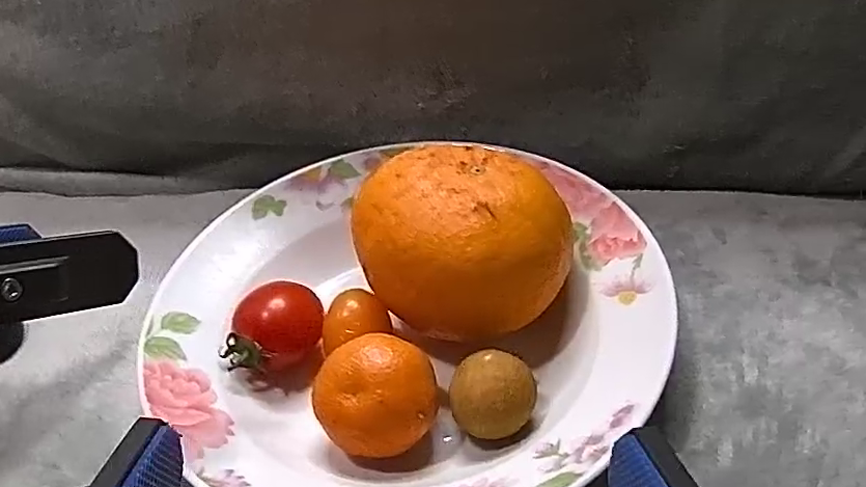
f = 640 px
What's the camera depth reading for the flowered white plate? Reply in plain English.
Around 193 millimetres.
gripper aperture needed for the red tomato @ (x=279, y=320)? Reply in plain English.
Probably around 31 millimetres.
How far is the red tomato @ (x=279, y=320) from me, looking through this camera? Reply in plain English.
214 millimetres from the camera.
